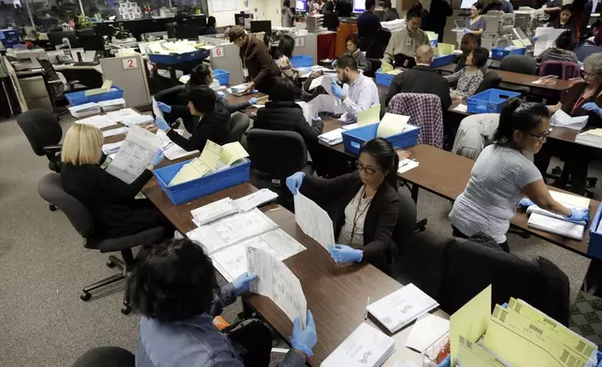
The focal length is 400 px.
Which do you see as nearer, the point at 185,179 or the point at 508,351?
the point at 508,351

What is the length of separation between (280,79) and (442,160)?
135cm

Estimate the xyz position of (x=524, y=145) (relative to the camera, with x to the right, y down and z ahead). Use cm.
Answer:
(107, -18, 191)

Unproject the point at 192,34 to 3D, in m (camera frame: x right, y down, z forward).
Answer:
(-1.98, -2.72, 7.29)

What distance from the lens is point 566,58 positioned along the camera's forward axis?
15.0 ft

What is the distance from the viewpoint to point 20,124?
3447mm

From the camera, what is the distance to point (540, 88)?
173 inches

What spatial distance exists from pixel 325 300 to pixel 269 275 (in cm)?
24

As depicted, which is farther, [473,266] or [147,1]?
[147,1]

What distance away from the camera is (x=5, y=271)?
9.93 feet

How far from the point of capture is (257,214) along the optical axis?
214 cm

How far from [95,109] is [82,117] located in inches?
6.1

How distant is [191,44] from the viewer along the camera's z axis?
18.6 feet

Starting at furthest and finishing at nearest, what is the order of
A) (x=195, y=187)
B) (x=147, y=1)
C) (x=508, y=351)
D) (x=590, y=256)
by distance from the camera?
(x=147, y=1)
(x=195, y=187)
(x=590, y=256)
(x=508, y=351)

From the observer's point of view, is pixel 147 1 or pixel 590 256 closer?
pixel 590 256

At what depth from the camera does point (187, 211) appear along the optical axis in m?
2.24

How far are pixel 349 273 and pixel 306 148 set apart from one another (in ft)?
4.56

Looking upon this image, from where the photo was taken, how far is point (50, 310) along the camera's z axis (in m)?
2.63

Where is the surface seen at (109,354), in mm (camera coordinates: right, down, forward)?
(-546, 487, 1143)

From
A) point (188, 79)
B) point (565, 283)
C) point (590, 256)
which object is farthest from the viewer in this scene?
point (188, 79)

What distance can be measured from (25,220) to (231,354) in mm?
3405

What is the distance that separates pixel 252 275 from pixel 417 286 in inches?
27.6

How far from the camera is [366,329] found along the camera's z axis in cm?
140
